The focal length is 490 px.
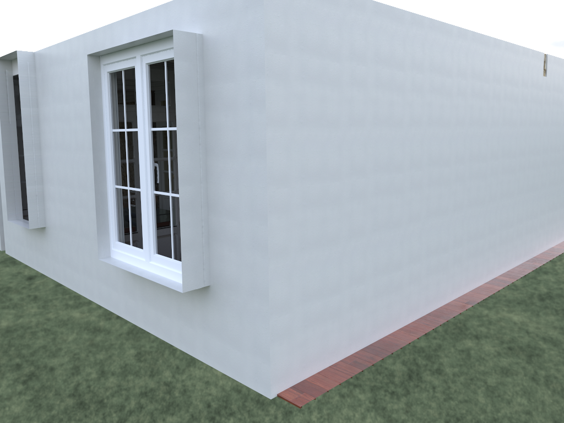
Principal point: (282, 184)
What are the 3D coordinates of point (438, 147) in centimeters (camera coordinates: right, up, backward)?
(162, 38, -504)

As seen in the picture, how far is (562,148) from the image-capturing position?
792 cm

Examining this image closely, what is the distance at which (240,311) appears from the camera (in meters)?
3.70

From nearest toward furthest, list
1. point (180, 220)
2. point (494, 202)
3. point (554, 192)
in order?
point (180, 220) → point (494, 202) → point (554, 192)

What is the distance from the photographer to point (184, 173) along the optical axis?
3714mm

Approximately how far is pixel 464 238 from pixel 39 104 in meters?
5.57

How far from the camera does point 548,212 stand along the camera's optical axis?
7.67 m

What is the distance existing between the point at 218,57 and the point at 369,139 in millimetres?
1451

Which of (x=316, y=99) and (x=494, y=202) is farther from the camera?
(x=494, y=202)

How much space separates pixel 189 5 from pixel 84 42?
1990mm

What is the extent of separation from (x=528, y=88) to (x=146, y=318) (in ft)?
18.8

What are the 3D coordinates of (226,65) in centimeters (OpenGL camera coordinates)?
(-41, 87, -358)

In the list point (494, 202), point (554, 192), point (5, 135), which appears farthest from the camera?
point (554, 192)

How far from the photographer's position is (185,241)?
3.77m

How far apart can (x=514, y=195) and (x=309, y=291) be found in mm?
4150

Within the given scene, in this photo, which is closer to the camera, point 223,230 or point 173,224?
point 223,230

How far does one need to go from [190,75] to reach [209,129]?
43 cm

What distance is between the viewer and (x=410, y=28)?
14.8 ft

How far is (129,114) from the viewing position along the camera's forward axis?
18.9 ft

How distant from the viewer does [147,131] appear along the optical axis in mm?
4232

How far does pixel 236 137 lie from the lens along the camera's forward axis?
3565 millimetres

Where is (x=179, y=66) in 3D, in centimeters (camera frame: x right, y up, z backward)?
(-76, 87, -363)

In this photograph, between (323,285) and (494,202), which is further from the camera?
(494,202)
